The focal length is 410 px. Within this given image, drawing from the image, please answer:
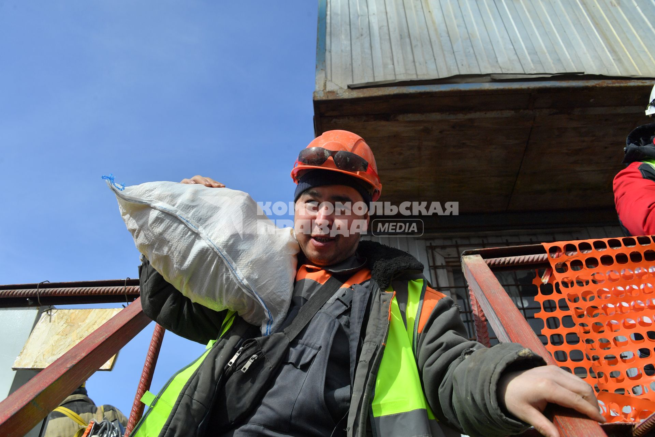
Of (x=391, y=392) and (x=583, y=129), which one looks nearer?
(x=391, y=392)

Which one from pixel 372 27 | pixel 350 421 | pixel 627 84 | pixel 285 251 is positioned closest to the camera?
pixel 350 421

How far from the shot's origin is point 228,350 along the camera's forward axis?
149 cm

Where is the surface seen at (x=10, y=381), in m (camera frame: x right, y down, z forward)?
(-2.24, 1.15, 2.89)

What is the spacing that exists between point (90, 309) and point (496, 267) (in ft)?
9.10

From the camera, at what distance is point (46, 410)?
58.9 inches

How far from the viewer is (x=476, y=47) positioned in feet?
13.9

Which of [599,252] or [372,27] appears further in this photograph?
[372,27]

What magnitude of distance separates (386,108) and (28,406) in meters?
3.20

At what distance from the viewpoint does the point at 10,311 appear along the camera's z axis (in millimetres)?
3020

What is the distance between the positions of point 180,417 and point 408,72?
11.4 feet

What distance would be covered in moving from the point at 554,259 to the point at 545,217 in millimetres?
3297

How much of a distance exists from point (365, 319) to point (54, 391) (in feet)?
3.94

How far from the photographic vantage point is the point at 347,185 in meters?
2.04

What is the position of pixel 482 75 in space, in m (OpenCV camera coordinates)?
(1.38, -1.27, 3.65)

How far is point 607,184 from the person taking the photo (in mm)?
4707

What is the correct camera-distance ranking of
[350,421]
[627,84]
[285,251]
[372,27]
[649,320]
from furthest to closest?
1. [372,27]
2. [627,84]
3. [649,320]
4. [285,251]
5. [350,421]

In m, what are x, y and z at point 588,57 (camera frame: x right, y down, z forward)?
(2.53, -1.55, 3.97)

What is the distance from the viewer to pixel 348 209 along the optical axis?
1.98 m

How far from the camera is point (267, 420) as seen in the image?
53.2 inches

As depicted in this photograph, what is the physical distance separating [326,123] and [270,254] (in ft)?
7.97

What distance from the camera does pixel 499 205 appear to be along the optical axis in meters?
4.98

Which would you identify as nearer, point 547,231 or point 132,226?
point 132,226
